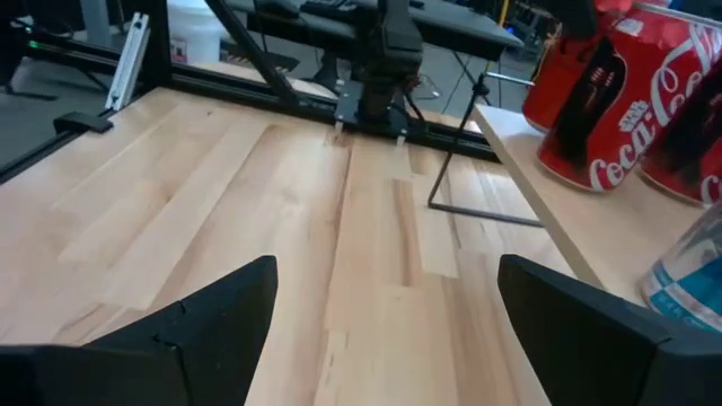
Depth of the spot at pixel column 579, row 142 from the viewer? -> 0.26 metres, roughly.
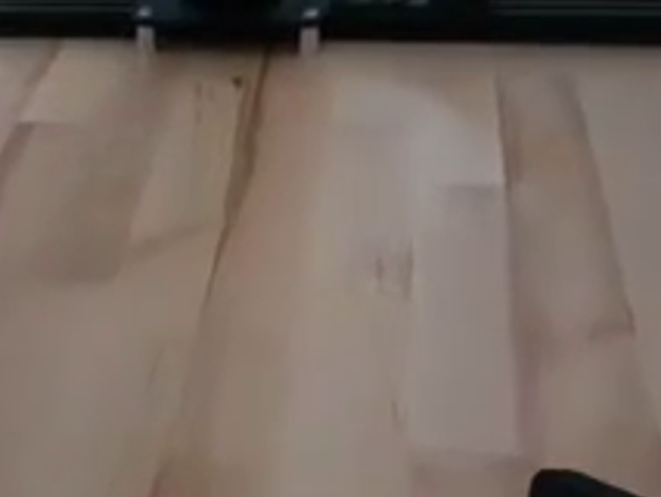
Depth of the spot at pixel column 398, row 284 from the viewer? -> 0.48 metres, roughly.
